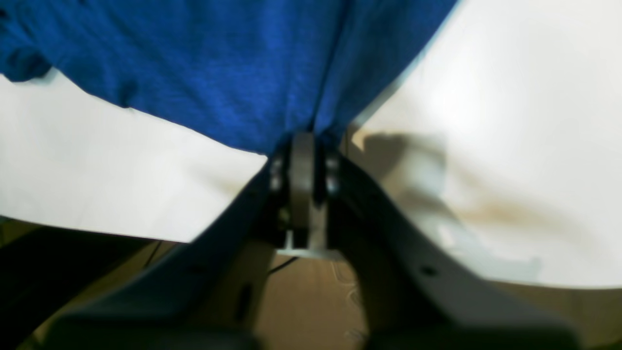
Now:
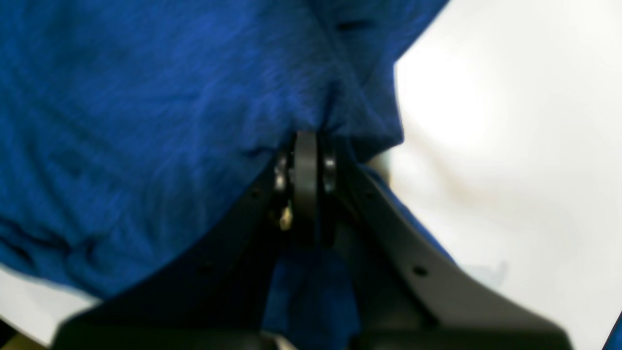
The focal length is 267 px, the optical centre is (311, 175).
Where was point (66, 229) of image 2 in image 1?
[54, 42]
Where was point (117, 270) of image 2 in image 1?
[105, 77]
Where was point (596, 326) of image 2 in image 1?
out of view
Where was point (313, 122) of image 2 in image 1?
moved
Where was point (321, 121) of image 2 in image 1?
moved
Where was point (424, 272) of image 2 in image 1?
on the gripper
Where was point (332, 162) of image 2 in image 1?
on the gripper
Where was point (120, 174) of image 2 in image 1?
out of view
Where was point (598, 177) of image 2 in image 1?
out of view
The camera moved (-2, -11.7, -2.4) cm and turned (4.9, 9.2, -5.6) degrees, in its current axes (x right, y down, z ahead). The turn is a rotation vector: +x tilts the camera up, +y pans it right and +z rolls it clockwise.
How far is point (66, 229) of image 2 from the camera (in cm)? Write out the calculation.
Match in image 1: (54, 42)
Lens distortion: small
Corrected for the turn = (54, 42) rotated by (-4.9, -9.2, 5.6) degrees = (-12, 18)
Parallax in y = 18 - 229 = -211 px
Pixels from centre = 18 - 175 = -157 px
Depth = (focal length · move down - pixels from centre · move ahead) / parallax = (267 · (-11.7) - (-157) · (-2.4)) / (-211) = (-3123.9 - 376.8) / (-211) = -3500.7 / (-211) = 16.6 cm
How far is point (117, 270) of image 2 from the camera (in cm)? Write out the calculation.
Match in image 1: (105, 77)
Lens distortion: small
Corrected for the turn = (105, 77) rotated by (-4.9, -9.2, 5.6) degrees = (47, 66)
Parallax in y = 66 - 270 = -204 px
Pixels from centre = 66 - 175 = -109 px
Depth = (focal length · move down - pixels from centre · move ahead) / parallax = (267 · (-11.7) - (-109) · (-2.4)) / (-204) = (-3123.9 - 261.6) / (-204) = -3385.5 / (-204) = 16.6 cm
